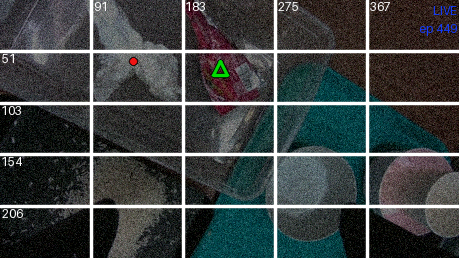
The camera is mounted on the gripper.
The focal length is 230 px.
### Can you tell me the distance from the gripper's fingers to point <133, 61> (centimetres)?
20.6cm.

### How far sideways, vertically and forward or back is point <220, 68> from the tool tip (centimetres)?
Left: 1.1cm, up: 1.5cm, forward: 21.3cm.

